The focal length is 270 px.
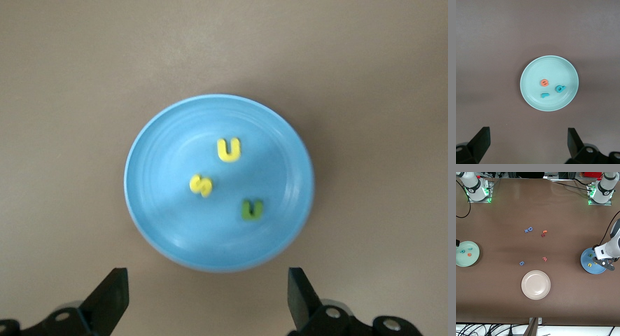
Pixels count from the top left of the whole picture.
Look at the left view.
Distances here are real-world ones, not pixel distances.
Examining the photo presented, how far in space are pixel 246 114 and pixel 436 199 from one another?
0.800ft

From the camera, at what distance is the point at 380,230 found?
0.326 meters

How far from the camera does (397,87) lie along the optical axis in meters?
0.275

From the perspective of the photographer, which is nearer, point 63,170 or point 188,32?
point 188,32

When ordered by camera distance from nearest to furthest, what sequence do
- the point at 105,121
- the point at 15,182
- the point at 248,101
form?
the point at 248,101
the point at 105,121
the point at 15,182

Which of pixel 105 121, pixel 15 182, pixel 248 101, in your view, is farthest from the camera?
pixel 15 182

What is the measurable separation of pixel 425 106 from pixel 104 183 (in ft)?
1.180

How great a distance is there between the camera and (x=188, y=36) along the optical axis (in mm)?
262

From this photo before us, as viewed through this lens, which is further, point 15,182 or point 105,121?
point 15,182

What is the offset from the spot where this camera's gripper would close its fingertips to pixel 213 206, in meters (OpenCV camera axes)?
(-0.004, -0.022, 0.146)

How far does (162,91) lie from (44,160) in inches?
6.17

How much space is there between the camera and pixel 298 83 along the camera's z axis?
0.275 m

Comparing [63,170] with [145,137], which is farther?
[63,170]

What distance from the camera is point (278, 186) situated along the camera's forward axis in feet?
0.984

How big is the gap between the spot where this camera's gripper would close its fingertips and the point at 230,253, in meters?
0.161

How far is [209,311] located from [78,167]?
249 mm

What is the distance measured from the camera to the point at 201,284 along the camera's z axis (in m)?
0.352

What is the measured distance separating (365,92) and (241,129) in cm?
13.4

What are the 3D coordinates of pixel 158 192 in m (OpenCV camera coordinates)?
(-0.076, 0.024, 0.303)

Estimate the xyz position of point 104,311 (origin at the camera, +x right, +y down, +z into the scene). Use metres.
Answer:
(-0.054, 0.063, 0.121)

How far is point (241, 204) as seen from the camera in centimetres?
30.6

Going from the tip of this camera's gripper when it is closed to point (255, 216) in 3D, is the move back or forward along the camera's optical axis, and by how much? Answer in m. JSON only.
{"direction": "forward", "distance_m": 0.144}

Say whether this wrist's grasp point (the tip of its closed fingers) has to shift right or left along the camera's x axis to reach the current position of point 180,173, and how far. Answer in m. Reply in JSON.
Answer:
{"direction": "left", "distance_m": 0.039}

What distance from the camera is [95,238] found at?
33.2cm

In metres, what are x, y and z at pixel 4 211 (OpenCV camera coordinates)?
(-0.265, 0.048, 0.321)

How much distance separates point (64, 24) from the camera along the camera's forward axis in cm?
26.0

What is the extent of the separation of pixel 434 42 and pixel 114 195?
14.52 inches
